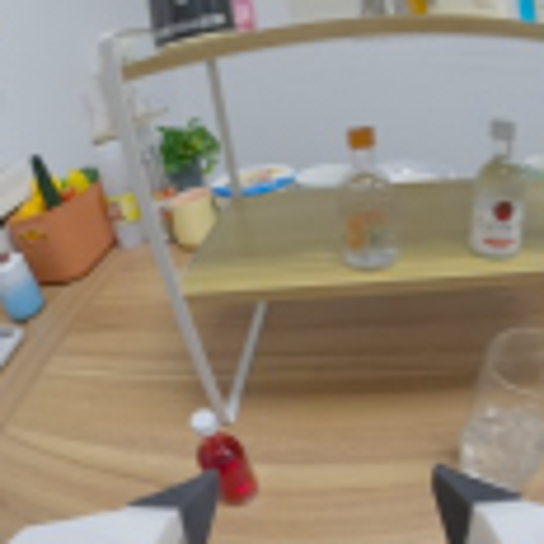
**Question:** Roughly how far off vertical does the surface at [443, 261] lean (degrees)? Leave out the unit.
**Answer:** 89

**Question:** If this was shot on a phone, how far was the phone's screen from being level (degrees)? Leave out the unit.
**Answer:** 61

